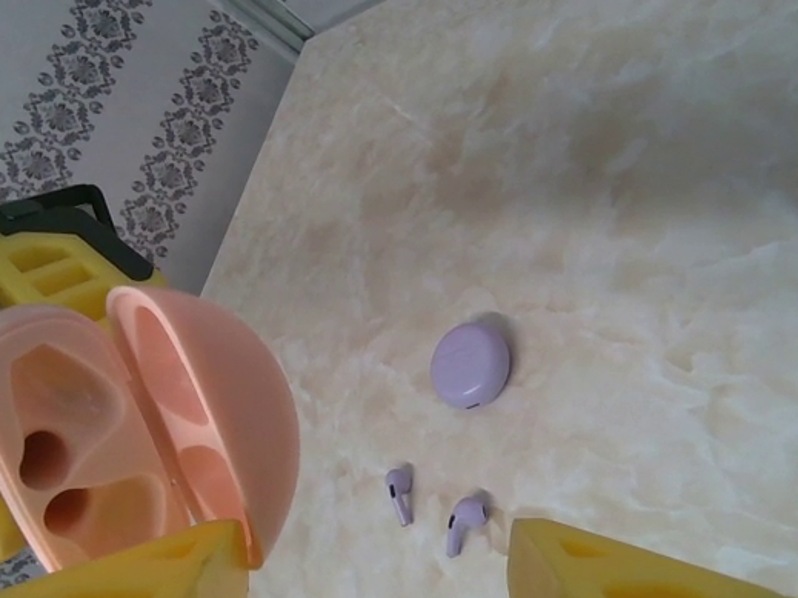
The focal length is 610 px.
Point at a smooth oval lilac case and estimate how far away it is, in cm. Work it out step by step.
Position in the image: (472, 360)
Opposite edges: (470, 323), (470, 408)
Span in pixels = 408 − 323 = 85 px
Physical span ≈ 4.7 cm
Depth = focal length × physical span / span in pixels = 610 × 4.7 / 85 = 33.7 cm
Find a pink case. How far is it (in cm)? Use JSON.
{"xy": [140, 432], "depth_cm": 9.2}
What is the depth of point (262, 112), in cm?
80.9
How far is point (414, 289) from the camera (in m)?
0.421
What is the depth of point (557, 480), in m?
0.288
